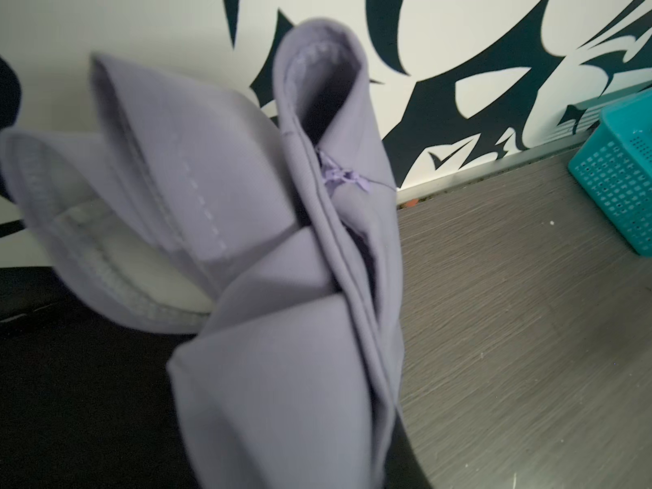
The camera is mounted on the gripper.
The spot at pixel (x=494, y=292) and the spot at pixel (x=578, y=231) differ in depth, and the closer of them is the spot at pixel (x=494, y=292).
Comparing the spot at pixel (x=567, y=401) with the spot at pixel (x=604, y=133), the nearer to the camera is the spot at pixel (x=567, y=401).
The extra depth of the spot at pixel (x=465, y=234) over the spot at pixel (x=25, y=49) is 0.27 m.
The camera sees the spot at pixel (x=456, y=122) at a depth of 0.35 m.
